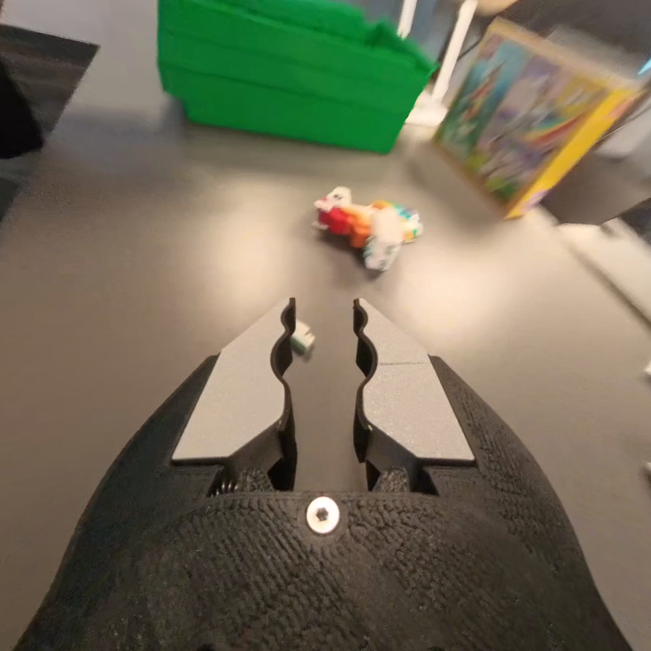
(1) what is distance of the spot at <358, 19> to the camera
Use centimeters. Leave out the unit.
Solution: 40.7
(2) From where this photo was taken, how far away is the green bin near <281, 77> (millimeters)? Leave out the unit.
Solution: 292
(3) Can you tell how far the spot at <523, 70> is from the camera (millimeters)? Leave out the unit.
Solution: 319
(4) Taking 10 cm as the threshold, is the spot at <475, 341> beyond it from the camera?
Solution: yes
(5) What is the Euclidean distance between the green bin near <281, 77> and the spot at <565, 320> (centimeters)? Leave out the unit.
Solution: 38.8
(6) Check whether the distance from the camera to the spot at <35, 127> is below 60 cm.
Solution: yes
